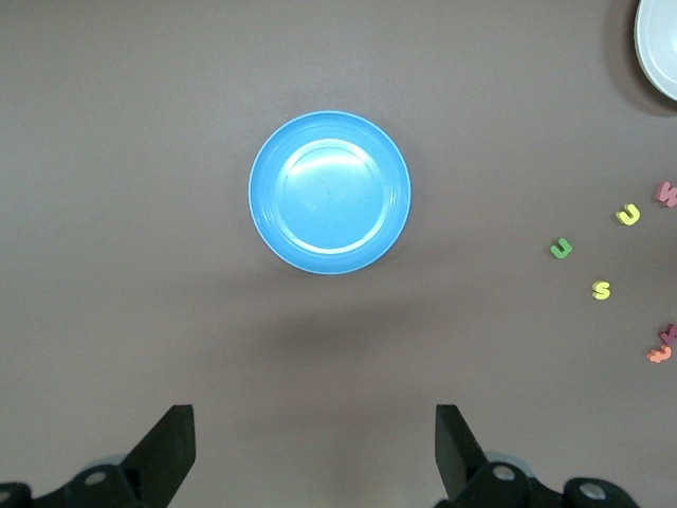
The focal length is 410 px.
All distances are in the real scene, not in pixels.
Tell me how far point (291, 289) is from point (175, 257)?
0.509 feet

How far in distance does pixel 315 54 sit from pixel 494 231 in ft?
1.038

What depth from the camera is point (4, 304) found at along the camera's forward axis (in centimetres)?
52.9

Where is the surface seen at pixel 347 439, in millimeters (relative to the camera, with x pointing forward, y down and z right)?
(583, 258, 8)

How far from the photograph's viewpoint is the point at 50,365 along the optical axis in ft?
1.793

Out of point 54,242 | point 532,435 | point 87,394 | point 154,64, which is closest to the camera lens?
point 154,64

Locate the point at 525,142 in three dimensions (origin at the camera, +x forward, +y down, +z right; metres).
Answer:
(0.519, -0.148, 0.234)

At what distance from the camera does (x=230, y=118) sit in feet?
1.641

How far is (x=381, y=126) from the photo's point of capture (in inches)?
20.03

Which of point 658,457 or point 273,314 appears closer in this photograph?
point 273,314

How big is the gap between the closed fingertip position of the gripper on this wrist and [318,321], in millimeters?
387

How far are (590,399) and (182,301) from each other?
1.939 ft

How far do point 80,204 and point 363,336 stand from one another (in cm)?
39.9

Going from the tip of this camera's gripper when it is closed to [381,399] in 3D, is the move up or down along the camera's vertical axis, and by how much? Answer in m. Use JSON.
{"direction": "down", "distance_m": 0.135}

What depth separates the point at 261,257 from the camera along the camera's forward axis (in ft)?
1.746

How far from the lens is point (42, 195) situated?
50.7cm

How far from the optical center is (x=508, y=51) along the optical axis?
498 mm

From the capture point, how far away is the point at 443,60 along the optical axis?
0.498 m

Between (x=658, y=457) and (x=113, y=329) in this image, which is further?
(x=658, y=457)

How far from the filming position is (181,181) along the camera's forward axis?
0.511 m

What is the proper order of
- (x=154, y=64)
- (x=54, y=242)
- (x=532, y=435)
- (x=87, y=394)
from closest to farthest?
1. (x=154, y=64)
2. (x=54, y=242)
3. (x=87, y=394)
4. (x=532, y=435)

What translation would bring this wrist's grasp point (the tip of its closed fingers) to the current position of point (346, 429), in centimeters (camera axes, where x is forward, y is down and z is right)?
(41.6, 18.0, 1.7)

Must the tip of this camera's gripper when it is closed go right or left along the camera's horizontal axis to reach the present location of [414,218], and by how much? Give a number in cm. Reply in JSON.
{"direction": "right", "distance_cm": 10.4}

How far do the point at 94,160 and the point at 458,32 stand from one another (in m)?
0.472

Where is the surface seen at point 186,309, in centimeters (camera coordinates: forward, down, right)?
(54.0, 6.7, -20.5)

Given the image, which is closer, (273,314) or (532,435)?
(273,314)

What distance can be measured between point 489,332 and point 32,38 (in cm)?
67.4
